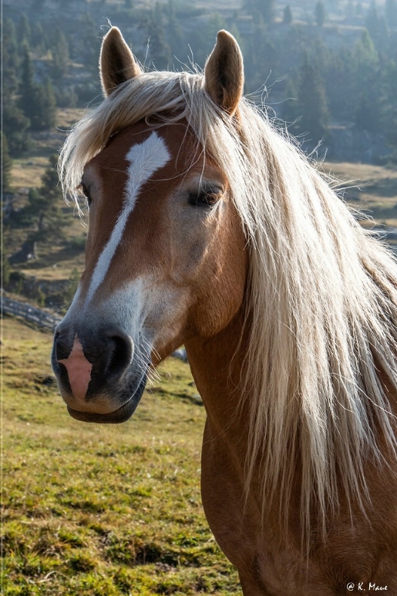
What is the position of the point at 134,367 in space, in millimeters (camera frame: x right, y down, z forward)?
(-252, 274, 2166)

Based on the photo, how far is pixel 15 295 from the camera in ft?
154

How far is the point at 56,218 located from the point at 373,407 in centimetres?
6000

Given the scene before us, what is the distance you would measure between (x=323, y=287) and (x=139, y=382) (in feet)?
3.34

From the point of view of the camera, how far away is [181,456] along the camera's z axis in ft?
30.7

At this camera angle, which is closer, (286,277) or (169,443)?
(286,277)

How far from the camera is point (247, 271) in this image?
2706 mm

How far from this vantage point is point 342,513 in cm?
259

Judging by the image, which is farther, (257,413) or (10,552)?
(10,552)

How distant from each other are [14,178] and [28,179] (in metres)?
1.77

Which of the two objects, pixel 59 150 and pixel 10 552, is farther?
pixel 10 552

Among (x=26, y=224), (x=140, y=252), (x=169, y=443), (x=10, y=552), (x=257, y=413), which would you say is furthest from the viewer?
(x=26, y=224)

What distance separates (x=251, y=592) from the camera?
302 centimetres

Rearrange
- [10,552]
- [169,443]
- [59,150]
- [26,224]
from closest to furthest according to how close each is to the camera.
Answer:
[59,150], [10,552], [169,443], [26,224]

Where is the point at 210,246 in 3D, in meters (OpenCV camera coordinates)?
(0.05, -0.23, 2.43)

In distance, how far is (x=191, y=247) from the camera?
7.77ft

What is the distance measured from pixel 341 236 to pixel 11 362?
19915mm

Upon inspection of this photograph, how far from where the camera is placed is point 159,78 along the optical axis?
8.97ft

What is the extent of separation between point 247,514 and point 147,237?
159 cm

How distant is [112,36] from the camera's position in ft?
9.40

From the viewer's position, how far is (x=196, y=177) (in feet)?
7.84

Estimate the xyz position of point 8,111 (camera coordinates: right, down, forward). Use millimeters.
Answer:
(-24488, -24093, 70866)

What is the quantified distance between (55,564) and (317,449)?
3164mm
